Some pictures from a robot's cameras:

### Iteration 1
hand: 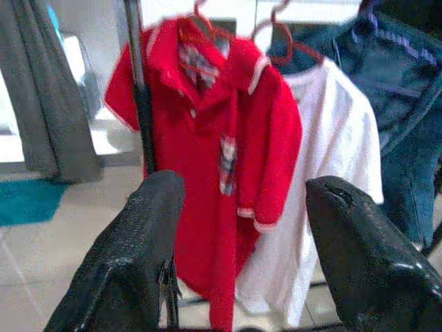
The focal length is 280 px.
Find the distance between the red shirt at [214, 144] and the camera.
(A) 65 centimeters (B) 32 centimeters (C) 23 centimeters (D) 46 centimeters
D
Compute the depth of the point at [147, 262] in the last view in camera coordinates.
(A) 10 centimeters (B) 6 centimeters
B

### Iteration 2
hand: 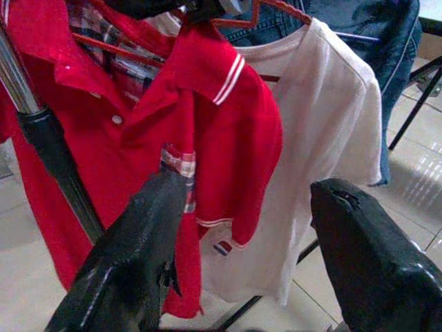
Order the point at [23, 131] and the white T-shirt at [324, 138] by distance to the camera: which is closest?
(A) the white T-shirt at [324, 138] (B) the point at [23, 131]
B
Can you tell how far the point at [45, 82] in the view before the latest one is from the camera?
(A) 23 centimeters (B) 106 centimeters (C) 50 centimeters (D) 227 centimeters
B
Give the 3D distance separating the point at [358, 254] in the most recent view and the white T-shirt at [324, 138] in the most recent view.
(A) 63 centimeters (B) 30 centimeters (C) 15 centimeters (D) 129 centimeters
B
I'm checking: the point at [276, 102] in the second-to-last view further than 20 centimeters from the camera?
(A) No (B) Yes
B
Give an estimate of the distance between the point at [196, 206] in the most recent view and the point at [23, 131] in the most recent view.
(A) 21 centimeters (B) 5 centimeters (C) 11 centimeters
A
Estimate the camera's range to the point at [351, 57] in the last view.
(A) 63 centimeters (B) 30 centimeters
B
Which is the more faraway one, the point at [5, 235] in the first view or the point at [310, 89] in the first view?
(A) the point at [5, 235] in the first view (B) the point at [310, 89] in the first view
A
